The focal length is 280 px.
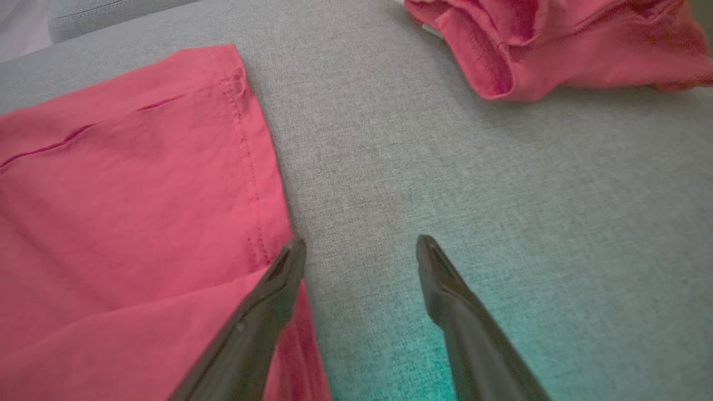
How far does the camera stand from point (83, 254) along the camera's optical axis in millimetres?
119

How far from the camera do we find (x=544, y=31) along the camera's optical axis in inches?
4.89

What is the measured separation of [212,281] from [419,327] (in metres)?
0.084

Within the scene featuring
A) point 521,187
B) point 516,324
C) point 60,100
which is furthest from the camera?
point 60,100

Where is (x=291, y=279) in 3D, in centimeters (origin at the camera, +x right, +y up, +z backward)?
(-2.1, -1.8, -8.5)

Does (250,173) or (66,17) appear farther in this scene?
(66,17)

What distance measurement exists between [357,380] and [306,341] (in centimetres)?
2.3

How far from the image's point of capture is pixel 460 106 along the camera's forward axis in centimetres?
14.9

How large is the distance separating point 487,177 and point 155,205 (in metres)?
0.158

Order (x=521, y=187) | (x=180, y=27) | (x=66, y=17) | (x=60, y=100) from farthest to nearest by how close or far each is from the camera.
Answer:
(x=66, y=17)
(x=180, y=27)
(x=60, y=100)
(x=521, y=187)

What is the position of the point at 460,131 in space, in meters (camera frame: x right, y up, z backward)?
(0.053, 0.047, -0.141)

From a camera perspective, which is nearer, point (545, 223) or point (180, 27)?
point (545, 223)

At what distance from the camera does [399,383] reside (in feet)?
0.320

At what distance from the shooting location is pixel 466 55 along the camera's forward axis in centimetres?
13.6

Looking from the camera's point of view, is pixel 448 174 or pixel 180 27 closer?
pixel 448 174

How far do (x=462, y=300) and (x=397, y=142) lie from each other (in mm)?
90

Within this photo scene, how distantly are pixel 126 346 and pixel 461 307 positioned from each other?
4.36 inches

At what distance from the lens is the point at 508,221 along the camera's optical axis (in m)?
0.120

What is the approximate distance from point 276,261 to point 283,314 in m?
0.018

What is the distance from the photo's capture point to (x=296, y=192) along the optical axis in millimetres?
128

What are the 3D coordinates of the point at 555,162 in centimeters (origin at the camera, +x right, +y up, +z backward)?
(9.8, 3.0, -13.3)

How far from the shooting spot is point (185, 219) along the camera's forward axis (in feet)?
0.407

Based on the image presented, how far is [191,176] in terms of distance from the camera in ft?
0.440
